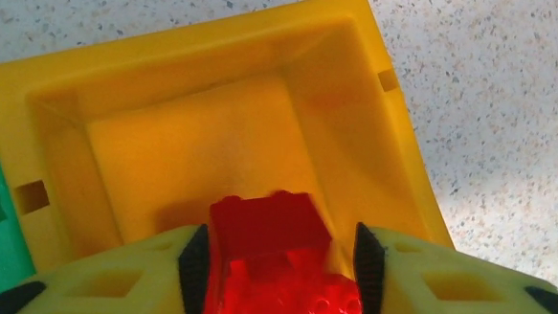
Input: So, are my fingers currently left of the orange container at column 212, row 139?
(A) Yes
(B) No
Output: B
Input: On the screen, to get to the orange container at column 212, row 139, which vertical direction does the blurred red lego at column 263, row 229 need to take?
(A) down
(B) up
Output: B
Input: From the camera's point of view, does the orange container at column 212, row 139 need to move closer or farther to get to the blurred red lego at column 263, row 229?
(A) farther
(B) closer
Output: B
